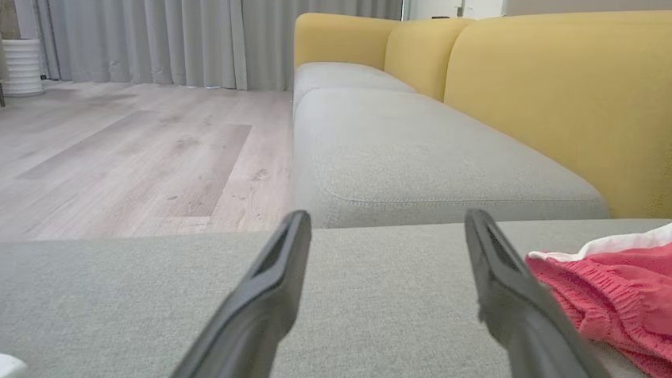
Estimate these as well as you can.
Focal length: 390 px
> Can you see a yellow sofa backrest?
Yes.
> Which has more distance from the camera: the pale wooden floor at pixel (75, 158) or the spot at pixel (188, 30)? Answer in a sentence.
The spot at pixel (188, 30) sits farther back.
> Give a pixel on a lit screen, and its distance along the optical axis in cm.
I don't see the lit screen anywhere in the frame.
